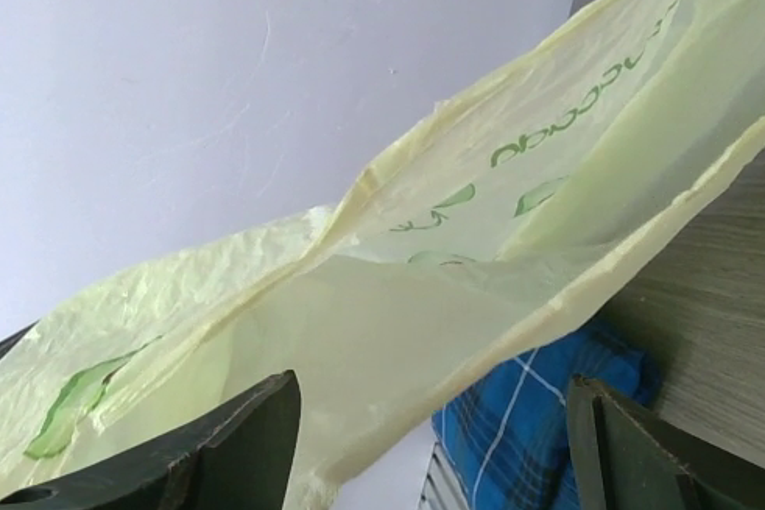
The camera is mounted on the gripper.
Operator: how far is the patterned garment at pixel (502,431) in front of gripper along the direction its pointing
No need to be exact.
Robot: 14 cm
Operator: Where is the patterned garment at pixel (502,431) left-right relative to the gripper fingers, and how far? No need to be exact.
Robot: right: 4 cm
